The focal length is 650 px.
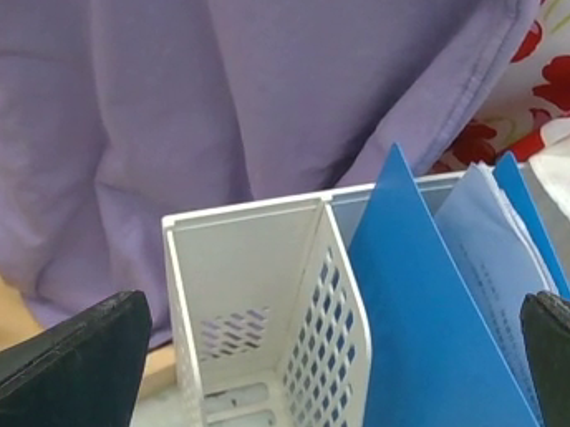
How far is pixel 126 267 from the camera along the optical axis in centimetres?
49.2

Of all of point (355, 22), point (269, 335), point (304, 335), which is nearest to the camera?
point (355, 22)

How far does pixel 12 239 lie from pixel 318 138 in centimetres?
27.3

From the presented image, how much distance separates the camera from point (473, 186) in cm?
30.8

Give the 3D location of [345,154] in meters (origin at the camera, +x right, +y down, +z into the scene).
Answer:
(0.038, -0.036, 0.402)

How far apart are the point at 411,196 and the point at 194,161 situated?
0.612 feet

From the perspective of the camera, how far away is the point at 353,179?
38.7 centimetres

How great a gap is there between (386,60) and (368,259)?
10.5cm

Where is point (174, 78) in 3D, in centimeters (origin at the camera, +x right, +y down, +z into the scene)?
(-6.3, -7.8, 38.5)

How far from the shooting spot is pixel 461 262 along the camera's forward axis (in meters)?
0.323

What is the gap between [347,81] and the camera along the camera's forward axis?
13.79 inches

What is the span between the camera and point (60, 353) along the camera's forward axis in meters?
0.107

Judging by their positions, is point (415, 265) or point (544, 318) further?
point (415, 265)

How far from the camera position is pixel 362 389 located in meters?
0.328

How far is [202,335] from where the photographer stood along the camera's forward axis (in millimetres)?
453

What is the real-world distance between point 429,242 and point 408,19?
108mm

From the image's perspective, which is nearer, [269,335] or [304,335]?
[304,335]
